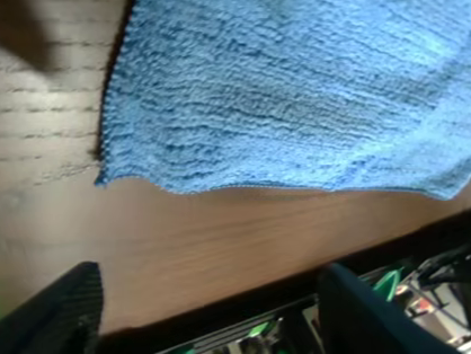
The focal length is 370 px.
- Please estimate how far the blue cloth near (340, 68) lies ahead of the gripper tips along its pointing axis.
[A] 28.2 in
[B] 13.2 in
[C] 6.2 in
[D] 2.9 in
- [D] 2.9 in
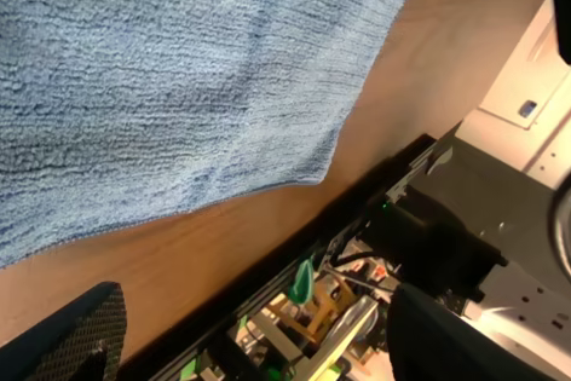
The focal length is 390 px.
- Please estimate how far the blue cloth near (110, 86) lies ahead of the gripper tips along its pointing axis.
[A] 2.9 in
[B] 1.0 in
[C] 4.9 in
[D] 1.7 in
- [A] 2.9 in
